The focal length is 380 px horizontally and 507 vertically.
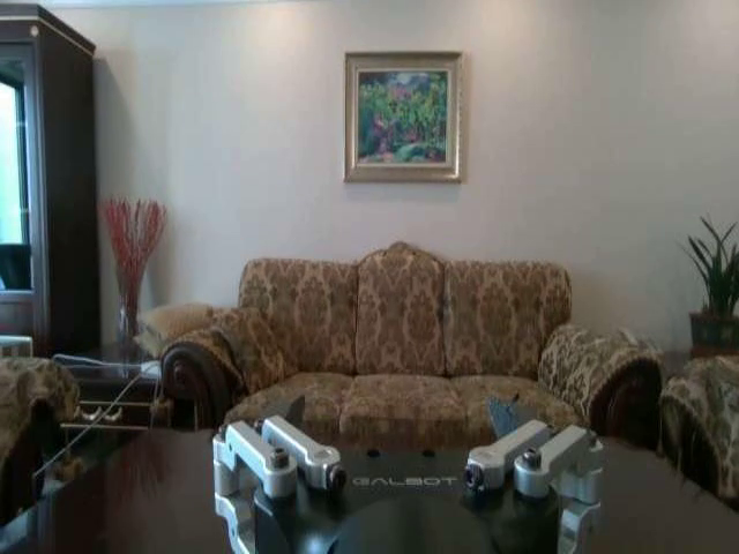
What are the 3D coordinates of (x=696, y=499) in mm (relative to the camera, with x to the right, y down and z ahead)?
(857, 428, 983)

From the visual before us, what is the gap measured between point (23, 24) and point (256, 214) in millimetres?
1586

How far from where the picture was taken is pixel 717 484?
1327mm

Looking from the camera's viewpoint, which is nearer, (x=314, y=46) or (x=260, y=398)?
(x=260, y=398)

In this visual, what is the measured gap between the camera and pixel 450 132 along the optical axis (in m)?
2.58

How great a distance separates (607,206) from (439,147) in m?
1.18

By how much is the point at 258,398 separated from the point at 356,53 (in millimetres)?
1842

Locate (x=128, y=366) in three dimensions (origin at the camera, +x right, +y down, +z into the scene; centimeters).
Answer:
(-133.6, 34.3, 204.8)

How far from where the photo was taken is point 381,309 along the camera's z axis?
2.33 m

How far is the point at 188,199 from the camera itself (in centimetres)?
271.8

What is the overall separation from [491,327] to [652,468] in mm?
1139

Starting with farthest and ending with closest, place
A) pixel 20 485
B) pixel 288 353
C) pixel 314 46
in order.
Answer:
pixel 314 46
pixel 288 353
pixel 20 485

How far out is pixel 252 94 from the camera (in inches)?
105.19

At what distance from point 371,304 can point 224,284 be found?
1124 mm

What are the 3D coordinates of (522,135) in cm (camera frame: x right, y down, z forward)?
(102.5, -75.6, 256.0)

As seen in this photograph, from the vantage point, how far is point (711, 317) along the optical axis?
7.413ft

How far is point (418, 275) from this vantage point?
234.8 centimetres

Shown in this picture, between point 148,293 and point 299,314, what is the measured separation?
1.26 metres

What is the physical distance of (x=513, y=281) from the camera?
2276 mm

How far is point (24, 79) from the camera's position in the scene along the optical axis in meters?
2.32

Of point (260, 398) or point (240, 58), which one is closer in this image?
point (260, 398)

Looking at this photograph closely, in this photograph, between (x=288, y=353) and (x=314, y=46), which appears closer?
(x=288, y=353)

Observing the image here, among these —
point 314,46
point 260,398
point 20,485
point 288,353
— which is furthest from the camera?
point 314,46
